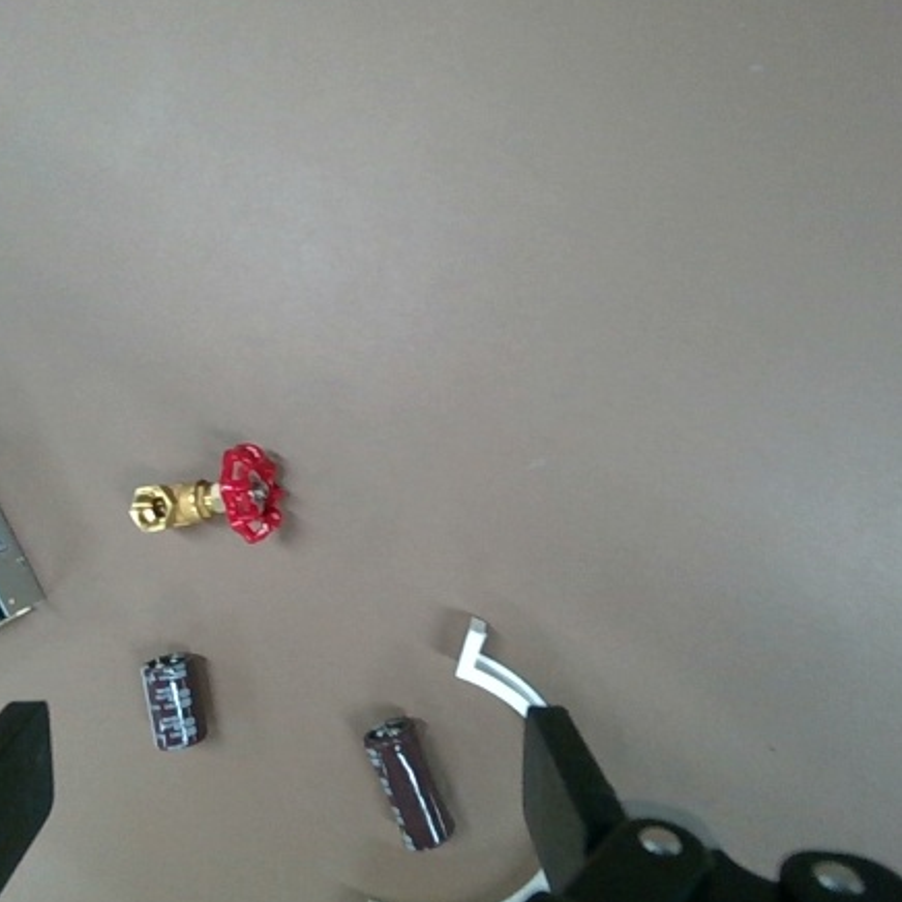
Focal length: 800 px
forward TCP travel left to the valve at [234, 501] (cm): 23.7
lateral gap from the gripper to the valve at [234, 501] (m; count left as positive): +0.041
